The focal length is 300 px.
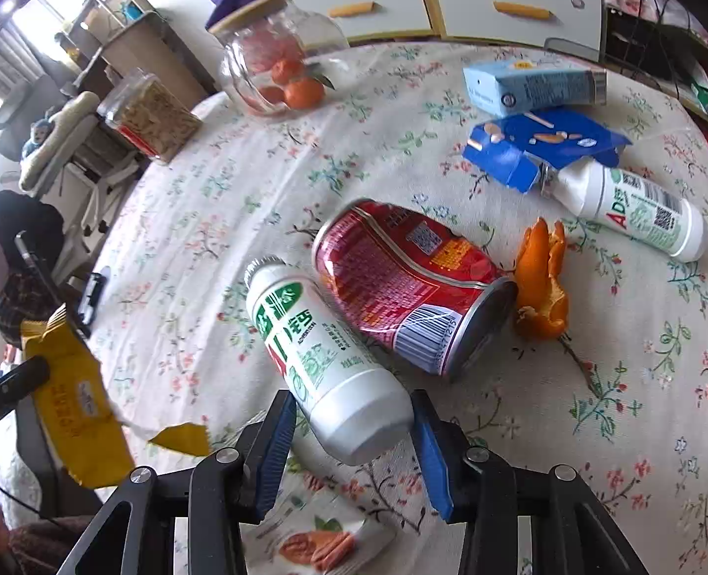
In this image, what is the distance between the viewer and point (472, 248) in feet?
0.406

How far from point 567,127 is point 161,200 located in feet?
1.291

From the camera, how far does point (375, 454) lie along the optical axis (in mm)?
96

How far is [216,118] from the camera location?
1.129 feet

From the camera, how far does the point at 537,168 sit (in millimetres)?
125

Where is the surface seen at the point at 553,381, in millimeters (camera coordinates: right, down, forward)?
(93, 41, 115)

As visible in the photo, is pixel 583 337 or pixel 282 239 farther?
pixel 282 239

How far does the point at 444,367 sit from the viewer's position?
0.102m

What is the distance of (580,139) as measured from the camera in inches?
4.99

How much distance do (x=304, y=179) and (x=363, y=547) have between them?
229 millimetres

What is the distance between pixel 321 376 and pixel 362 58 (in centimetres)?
34.5

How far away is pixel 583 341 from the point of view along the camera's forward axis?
0.381 feet

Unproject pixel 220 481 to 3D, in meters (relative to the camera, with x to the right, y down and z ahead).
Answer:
(-0.034, 0.047, 0.059)

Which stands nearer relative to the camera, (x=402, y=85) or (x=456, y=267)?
(x=456, y=267)

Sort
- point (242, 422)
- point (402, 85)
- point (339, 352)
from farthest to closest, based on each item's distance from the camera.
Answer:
point (402, 85)
point (242, 422)
point (339, 352)

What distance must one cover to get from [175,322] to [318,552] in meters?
0.185

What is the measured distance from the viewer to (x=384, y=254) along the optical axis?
13.2cm

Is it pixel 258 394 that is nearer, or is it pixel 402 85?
pixel 258 394

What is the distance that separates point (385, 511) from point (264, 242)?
17.6 cm

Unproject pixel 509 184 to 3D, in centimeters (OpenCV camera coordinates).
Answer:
(8.4, -5.8, 14.4)

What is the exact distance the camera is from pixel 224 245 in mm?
214

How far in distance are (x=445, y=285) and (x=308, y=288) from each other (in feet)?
0.193

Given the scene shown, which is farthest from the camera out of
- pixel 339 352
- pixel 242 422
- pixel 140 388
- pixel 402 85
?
pixel 402 85
